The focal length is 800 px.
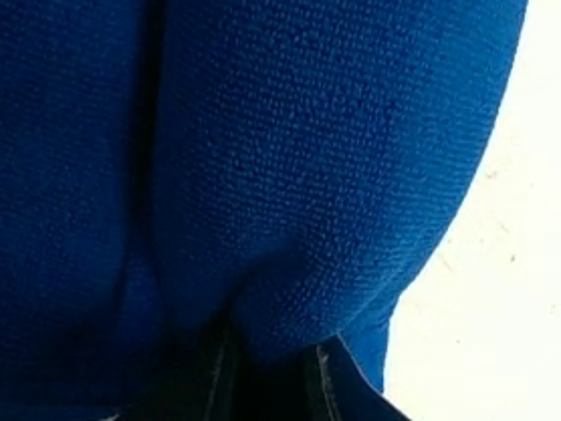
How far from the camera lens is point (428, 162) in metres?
0.122

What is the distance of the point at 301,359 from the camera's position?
0.408ft

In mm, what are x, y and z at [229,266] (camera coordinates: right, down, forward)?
(-8, 9, 123)

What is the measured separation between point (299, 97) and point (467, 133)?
2.9 cm

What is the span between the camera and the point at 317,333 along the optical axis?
4.95 inches

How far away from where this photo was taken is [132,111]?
0.125 m

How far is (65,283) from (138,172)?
0.021 metres

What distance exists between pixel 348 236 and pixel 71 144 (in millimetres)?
44

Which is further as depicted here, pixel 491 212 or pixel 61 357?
pixel 491 212

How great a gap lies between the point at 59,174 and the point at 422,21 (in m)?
0.058

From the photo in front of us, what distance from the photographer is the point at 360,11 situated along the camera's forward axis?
11.3cm

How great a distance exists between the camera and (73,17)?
4.59 inches

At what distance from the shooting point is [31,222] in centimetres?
12.0

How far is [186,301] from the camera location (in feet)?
0.421

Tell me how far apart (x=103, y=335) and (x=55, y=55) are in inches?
1.77

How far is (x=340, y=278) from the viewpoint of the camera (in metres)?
0.122

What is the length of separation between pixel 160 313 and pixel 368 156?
0.146 ft

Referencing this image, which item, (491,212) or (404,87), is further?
(491,212)

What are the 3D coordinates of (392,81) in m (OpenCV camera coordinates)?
(0.016, -0.019, 0.116)

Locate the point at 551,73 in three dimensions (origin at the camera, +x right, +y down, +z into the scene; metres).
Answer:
(0.075, -0.038, 0.220)
